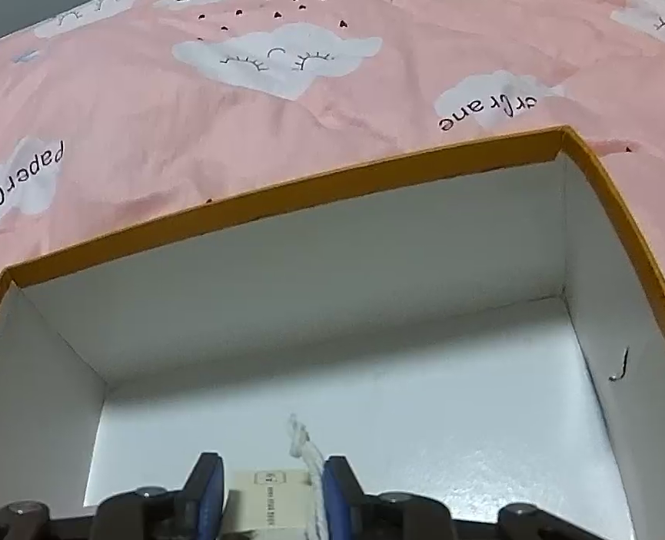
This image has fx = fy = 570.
What's the straight distance from point (x=327, y=146) over to point (x=265, y=410) in inches?
=> 10.8
distance camera point (x=606, y=415)
In inches, please.
=> 10.0
how about point (x=416, y=303), is it farther than 7 in from the camera
Yes or no?
=> Yes
From where this photo was taken, how far away is point (x=640, y=256) in inches?
=> 7.3
For the log: distance between point (x=606, y=415) and point (x=640, y=256) in inches?
=> 4.1
